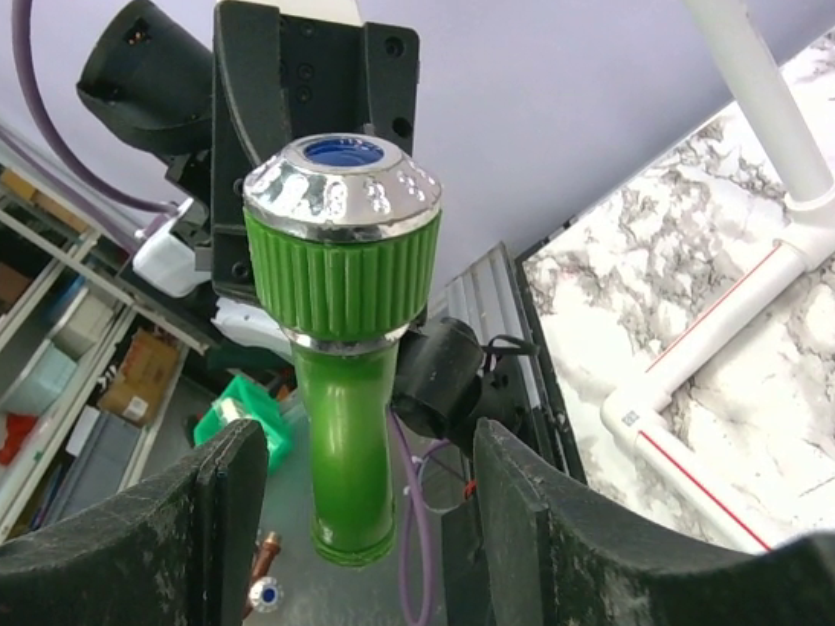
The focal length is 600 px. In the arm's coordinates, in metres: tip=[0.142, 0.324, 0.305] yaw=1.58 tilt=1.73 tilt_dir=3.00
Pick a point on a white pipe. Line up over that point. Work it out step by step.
White pipe: at (741, 54)
Where the gripper would land: below the picture
Error right in the picture ≈ 0.173 m
Error up in the picture ≈ 0.255 m
Picture right, in the arm's axes = (cos(yaw), sin(yaw)) = (cos(1.58), sin(1.58)) = (-0.009, 1.000)
Picture up, in the arm's axes = (-sin(yaw), cos(yaw)) = (-1.000, -0.009)
Move = error right × picture right + error up × picture up = 0.173 × (-0.009, 1.000) + 0.255 × (-1.000, -0.009) = (-0.257, 0.171) m
Goal = tip + move = (0.142, 0.324) + (-0.257, 0.171) = (-0.115, 0.495) m
Distance to move = √((-0.257)² + 0.171²) = 0.309 m
Lined up before moving (within 0.02 m)? 0.309 ≥ 0.02, so no
